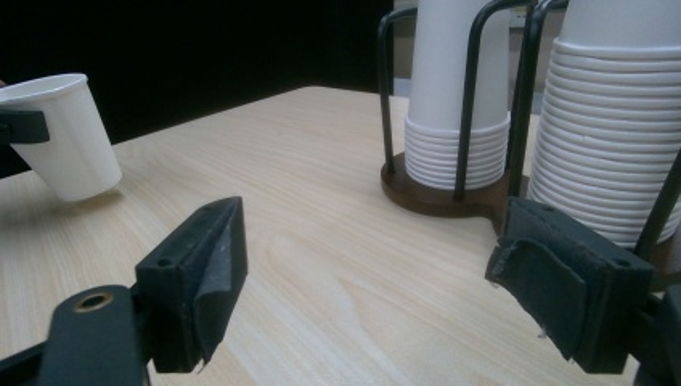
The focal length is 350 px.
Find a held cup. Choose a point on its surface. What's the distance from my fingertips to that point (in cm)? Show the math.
Where the fingertips would meet: pixel (367, 213), depth ≈ 11.2 cm
Held cup: pixel (68, 137), depth ≈ 27.5 cm
Forward = object depth - fingertip depth = 27.5 - 11.2 = 16.3 cm
Right of the fingertips ≈ -22.5 cm
Down from the fingertips ≈ -5.1 cm
Distance = √(forward² + right² + down²) = √(16.3² + (-22.5)² + (-5.1)²) = 28.2 cm
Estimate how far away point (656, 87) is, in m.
0.14
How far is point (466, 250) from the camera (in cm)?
21.3
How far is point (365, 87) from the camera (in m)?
1.57
